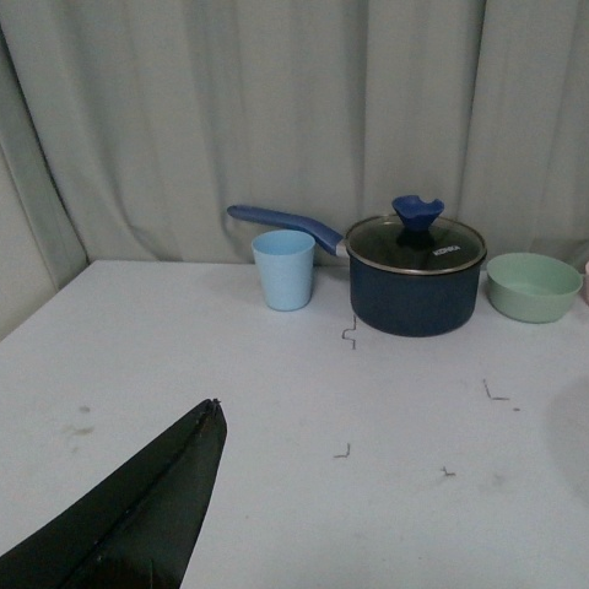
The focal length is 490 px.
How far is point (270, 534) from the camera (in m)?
0.36
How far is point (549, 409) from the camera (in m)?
0.48
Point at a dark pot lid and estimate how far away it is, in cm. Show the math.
Position in the image: (447, 248)
Opposite edges: (347, 242), (484, 248)
Span in the image = √((484 − 347)² + (248 − 242)²) = 137 px
Actual span ≈ 16.2 cm
Depth = focal length × actual span ÷ span in the image = 490 × 16.2 ÷ 137 = 57.9 cm
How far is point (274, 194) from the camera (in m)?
0.65
